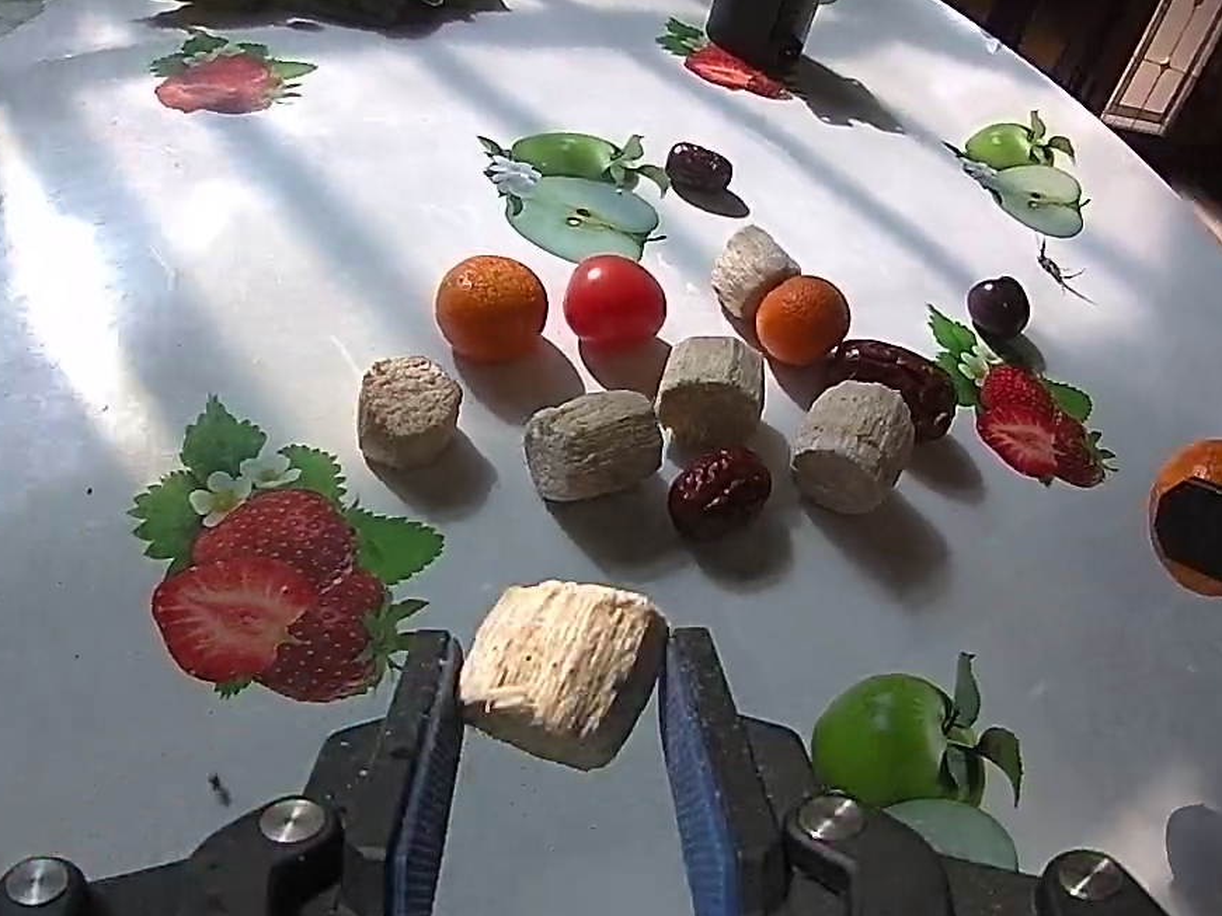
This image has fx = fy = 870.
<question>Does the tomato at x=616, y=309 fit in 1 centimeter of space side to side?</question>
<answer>nope</answer>
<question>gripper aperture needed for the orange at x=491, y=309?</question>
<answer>3 centimeters</answer>
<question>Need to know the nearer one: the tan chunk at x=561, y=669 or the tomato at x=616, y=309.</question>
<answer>the tan chunk</answer>
